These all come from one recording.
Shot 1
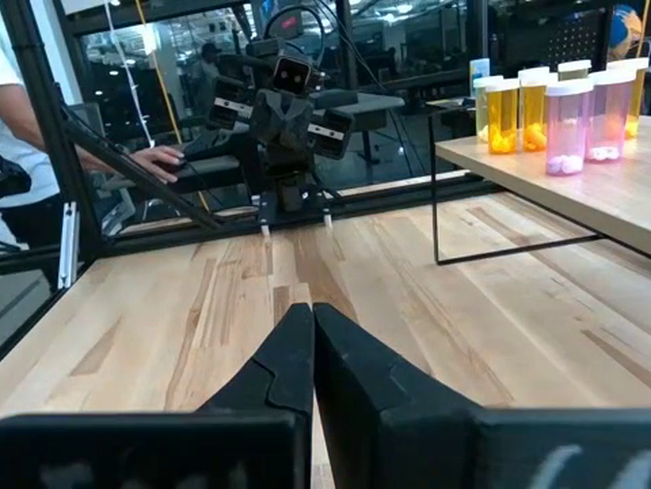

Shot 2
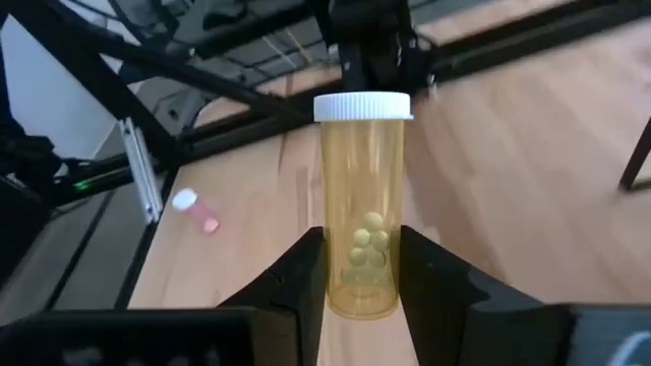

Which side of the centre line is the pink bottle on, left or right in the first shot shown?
right
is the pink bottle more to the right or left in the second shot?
left
